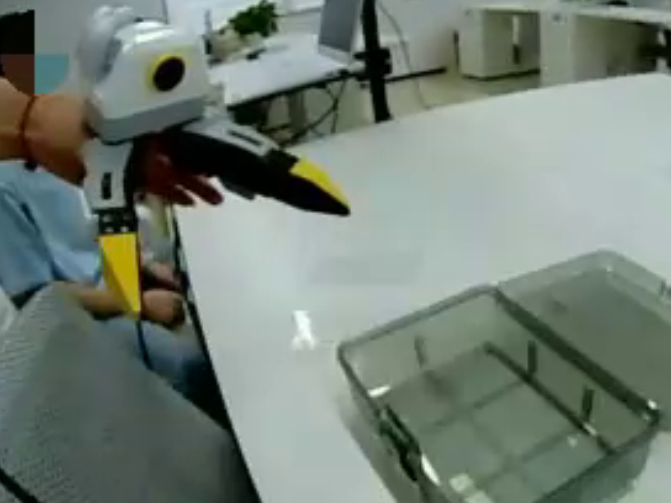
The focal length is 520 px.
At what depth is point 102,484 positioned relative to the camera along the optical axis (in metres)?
0.21

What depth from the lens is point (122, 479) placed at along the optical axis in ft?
0.73

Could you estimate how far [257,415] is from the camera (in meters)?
0.35

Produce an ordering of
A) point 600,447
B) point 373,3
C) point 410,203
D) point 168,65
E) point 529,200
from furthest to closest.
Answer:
1. point 373,3
2. point 410,203
3. point 529,200
4. point 168,65
5. point 600,447

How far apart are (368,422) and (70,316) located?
0.19 metres

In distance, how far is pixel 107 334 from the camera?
295 millimetres

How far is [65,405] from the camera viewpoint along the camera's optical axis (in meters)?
0.23

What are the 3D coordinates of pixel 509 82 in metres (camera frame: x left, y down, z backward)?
(-1.529, -1.606, -4.500)

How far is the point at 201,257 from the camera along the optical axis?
0.59 m

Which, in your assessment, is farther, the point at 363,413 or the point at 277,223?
the point at 277,223

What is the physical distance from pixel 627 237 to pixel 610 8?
13.439ft

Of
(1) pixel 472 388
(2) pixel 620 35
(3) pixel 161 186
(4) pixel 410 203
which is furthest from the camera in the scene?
(2) pixel 620 35

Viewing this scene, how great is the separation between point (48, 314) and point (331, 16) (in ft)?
3.24

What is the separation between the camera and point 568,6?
3.56 m

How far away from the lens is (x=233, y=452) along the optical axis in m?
0.34

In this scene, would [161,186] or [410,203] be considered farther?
[410,203]

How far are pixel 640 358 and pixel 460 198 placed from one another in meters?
0.34

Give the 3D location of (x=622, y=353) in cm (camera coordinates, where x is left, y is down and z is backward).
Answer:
(-17.6, 6.3, -28.3)

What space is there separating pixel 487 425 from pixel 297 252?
1.006 ft

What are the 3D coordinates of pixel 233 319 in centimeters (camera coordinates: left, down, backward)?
(9.4, 5.8, -46.3)

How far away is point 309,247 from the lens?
1.812ft

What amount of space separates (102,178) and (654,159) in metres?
0.66

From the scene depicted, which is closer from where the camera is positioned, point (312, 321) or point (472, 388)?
point (472, 388)
